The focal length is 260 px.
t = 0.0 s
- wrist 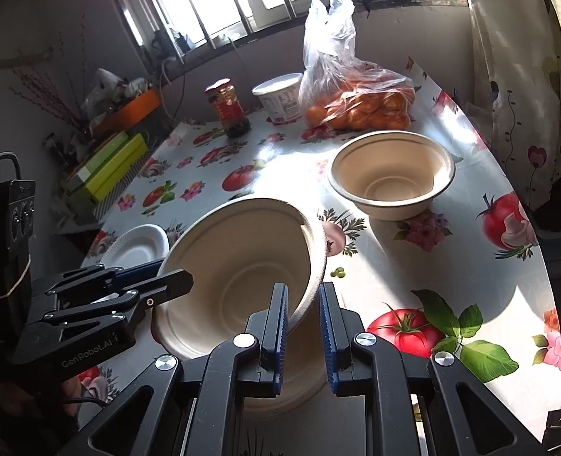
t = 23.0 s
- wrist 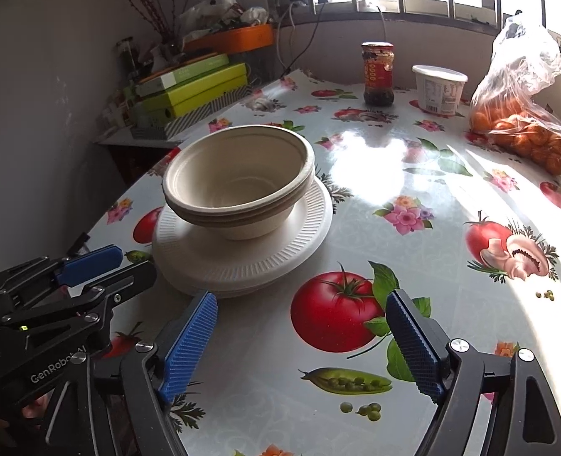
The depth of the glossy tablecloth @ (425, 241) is twenty centimetres.
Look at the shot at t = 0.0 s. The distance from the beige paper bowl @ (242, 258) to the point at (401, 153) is twenty-one centimetres.
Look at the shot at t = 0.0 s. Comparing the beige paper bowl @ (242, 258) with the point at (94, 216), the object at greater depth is the point at (94, 216).
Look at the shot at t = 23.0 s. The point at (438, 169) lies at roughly twenty-seven centimetres from the camera.
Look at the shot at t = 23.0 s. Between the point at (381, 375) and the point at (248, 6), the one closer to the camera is the point at (381, 375).
